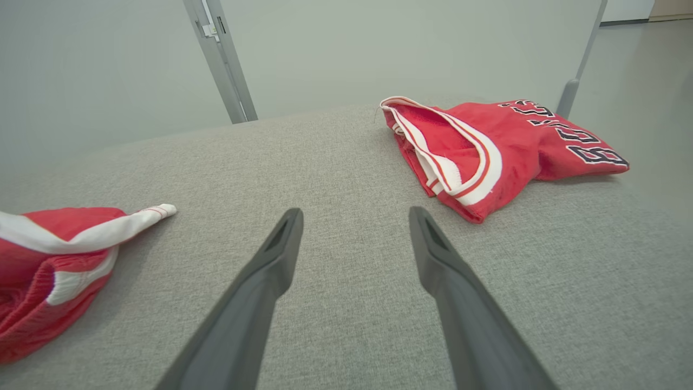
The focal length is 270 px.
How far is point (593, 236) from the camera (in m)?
0.20
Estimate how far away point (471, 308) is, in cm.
6.8
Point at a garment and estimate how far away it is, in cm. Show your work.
Pixel: (477, 148)
Endpoints: (405, 158), (628, 165)
Size in the image = √((628 - 405)² + (165 - 158)²) = 223 px
True size ≈ 21.1 cm
Distance from the camera = focal length × true size / size in the image = 270 × 21.1 / 223 = 25.5 cm
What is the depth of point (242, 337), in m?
0.06
